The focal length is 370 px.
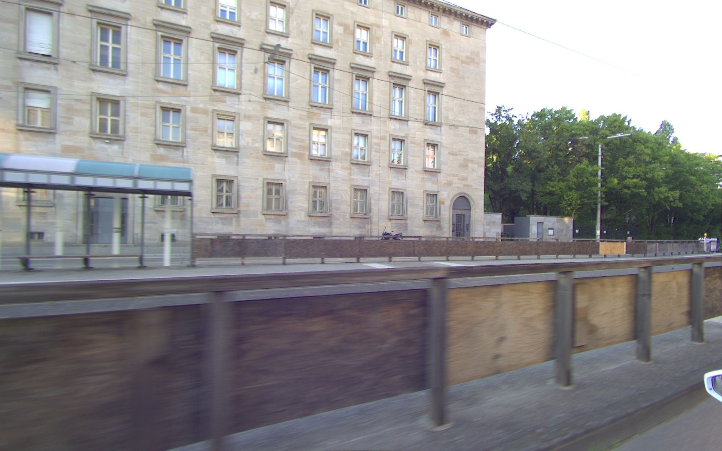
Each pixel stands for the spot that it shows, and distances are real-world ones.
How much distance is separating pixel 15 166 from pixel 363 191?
73.5 ft

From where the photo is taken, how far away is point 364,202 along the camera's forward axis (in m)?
29.5

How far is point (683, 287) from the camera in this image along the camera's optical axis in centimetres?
473

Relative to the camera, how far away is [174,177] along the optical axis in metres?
10.5

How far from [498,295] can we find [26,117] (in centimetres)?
2682

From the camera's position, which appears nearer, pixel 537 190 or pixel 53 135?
pixel 53 135

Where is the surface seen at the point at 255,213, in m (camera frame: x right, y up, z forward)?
(-7.62, 1.02, 26.09)

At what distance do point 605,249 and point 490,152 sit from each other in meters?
28.3

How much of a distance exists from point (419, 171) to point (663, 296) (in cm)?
2775

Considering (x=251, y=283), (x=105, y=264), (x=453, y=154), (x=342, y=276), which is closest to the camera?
(x=251, y=283)

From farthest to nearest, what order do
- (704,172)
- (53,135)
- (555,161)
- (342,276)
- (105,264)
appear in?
(704,172), (555,161), (53,135), (105,264), (342,276)

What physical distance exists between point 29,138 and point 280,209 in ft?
47.7

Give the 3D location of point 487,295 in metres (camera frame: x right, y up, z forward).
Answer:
(2.80, -1.46, 8.35)

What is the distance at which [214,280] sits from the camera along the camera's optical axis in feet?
30.5

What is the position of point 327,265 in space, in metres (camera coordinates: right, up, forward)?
(-1.20, -1.21, 12.30)

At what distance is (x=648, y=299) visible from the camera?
4.26 metres

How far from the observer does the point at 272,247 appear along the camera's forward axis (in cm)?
1312

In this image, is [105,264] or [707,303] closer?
[707,303]

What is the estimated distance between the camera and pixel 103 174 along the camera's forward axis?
384 inches

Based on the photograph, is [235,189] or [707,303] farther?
[235,189]

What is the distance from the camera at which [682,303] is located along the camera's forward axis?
4.73 metres

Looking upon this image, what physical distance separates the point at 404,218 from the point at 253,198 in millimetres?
12233

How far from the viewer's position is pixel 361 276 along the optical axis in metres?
11.0
